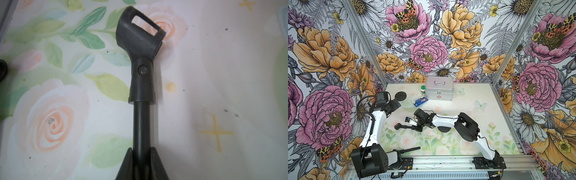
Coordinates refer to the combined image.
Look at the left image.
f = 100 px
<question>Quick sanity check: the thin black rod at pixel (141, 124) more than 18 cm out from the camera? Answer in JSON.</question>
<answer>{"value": false}</answer>
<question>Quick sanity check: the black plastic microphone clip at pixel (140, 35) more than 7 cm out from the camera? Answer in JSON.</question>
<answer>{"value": true}</answer>
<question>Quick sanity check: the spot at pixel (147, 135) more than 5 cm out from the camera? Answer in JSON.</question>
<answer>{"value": true}</answer>
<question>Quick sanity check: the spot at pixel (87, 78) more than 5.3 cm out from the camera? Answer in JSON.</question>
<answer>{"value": true}</answer>
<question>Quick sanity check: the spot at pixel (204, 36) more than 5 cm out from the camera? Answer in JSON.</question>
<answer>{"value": true}</answer>
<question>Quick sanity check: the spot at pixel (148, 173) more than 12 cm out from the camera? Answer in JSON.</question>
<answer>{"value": false}</answer>
